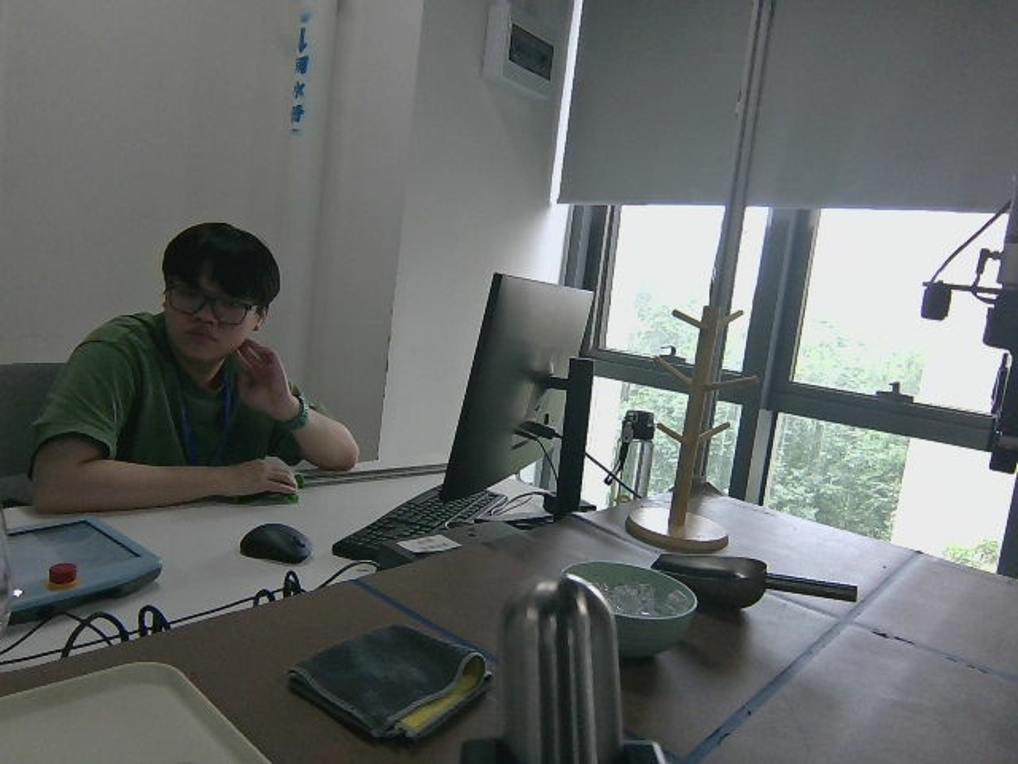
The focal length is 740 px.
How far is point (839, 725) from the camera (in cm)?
62.3
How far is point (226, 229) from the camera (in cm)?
134.2
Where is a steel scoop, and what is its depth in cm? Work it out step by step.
Pixel: (734, 581)
Edge pixels: (753, 603), (755, 558)
Apparent size = √((755 − 753)² + (603 − 558)²) = 45 px
True size ≈ 5.4 cm
Depth = focal length × true size ÷ apparent size = 740 × 5.4 ÷ 45 = 88.8 cm
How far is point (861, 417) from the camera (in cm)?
251.1
